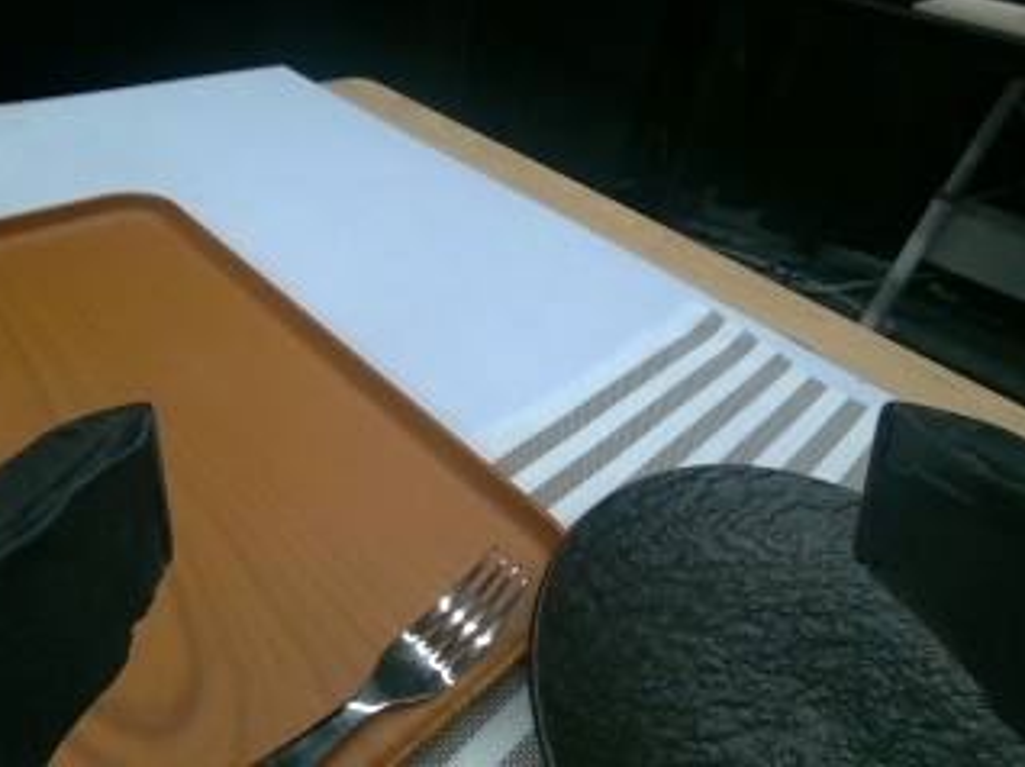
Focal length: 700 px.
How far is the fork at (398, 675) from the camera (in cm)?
23.7
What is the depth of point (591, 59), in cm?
160.2
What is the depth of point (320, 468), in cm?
30.2
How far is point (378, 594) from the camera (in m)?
0.26
